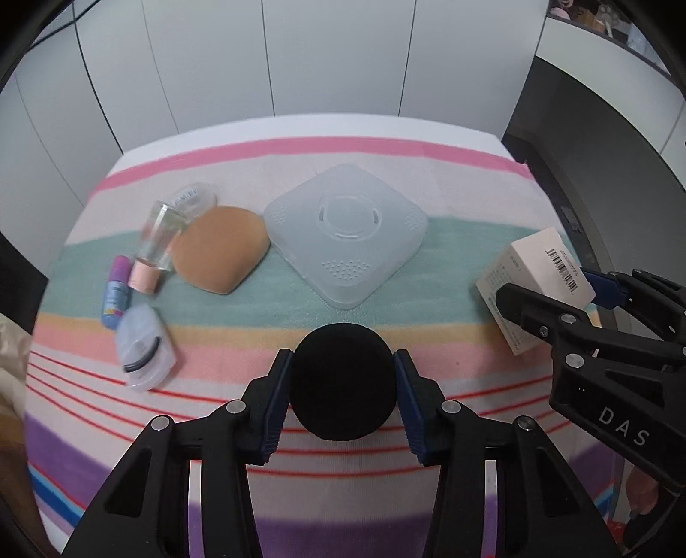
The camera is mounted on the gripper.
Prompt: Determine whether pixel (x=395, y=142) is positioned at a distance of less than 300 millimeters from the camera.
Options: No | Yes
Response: Yes

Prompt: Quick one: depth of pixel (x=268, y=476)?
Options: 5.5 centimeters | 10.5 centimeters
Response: 10.5 centimeters

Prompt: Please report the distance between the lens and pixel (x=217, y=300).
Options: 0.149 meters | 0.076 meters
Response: 0.149 meters

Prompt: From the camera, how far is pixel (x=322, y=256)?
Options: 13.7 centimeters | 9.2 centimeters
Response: 13.7 centimeters

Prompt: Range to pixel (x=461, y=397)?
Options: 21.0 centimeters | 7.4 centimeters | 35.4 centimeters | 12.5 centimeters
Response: 12.5 centimeters

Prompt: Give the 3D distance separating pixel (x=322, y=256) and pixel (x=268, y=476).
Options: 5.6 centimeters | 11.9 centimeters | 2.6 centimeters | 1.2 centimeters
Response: 11.9 centimeters

